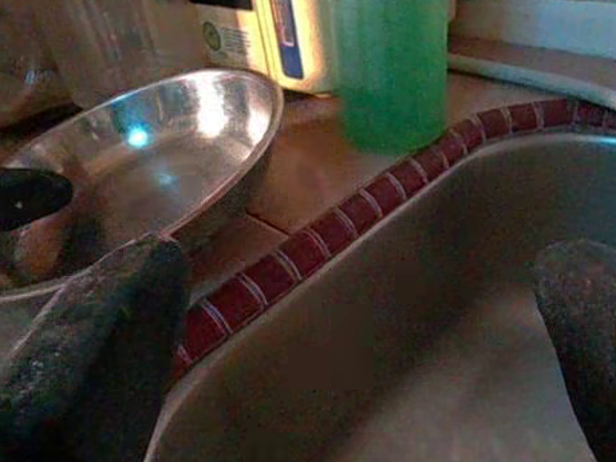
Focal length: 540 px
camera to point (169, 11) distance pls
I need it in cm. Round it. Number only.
35
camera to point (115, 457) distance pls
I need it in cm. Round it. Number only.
7
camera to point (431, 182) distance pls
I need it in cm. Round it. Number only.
30
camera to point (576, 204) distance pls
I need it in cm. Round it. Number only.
32
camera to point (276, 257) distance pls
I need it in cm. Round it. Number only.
24
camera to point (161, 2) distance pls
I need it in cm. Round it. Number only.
34
